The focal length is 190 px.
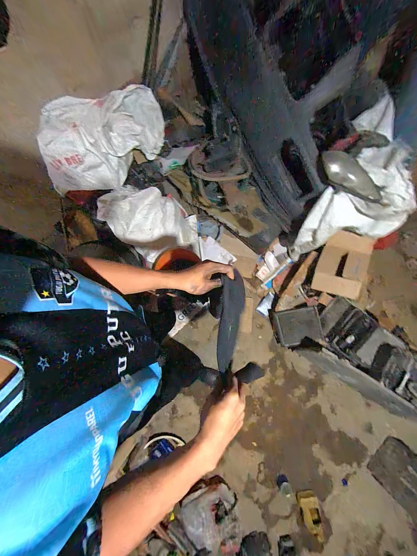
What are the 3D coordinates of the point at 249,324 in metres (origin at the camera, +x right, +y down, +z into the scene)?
(0.322, 0.366, 1.469)

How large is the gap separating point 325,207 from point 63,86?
4.572 feet

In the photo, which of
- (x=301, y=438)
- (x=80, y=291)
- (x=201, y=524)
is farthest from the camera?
(x=301, y=438)

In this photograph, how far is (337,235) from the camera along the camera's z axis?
1.12 meters

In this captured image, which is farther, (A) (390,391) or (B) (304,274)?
(B) (304,274)

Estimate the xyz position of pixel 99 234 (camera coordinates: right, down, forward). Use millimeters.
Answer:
(-670, -271, 1161)

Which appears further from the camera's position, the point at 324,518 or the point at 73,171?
the point at 324,518

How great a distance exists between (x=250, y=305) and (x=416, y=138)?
1.32 meters

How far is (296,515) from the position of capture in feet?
3.83

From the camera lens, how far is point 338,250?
3.777ft

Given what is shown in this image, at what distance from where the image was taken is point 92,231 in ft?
3.77

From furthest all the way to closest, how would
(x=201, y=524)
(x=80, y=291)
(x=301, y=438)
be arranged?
(x=301, y=438) → (x=201, y=524) → (x=80, y=291)

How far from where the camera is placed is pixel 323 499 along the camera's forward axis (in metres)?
1.16

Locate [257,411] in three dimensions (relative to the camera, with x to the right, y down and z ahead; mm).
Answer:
(358, 973, 1374)

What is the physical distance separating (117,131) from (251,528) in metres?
2.25

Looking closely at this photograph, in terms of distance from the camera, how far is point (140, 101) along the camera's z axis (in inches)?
36.44

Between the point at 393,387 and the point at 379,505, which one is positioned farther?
the point at 379,505

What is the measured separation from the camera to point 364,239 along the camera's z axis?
3.433 feet

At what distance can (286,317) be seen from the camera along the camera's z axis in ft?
4.44

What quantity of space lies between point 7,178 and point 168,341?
4.216ft

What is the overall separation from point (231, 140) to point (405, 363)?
1480 mm

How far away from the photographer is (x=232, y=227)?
55.33 inches

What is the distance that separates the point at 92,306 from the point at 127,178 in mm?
1169
